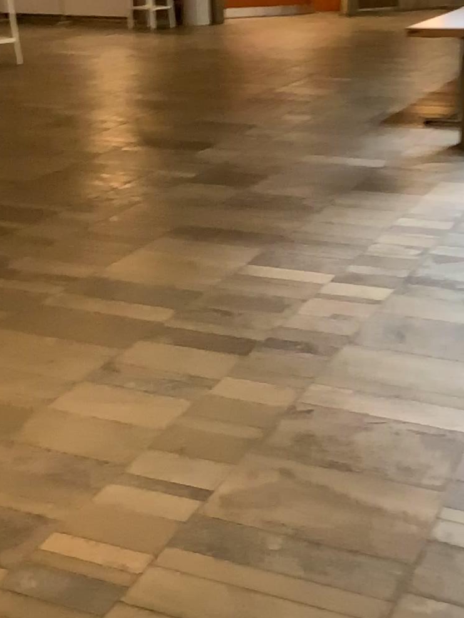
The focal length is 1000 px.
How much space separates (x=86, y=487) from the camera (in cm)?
282

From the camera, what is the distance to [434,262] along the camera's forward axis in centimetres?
449

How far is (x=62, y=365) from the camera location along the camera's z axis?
3.59 metres

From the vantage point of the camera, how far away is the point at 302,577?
94.7 inches

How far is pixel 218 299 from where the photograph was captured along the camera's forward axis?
4.14 m

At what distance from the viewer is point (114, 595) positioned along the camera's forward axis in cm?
237

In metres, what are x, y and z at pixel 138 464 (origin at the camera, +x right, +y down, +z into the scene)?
(-0.27, 0.45, 2.93)

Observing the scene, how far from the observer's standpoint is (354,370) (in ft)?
11.3

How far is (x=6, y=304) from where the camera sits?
13.8ft

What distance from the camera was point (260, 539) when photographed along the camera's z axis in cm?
256

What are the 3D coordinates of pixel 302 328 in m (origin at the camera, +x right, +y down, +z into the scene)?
(0.27, 0.07, 3.82)
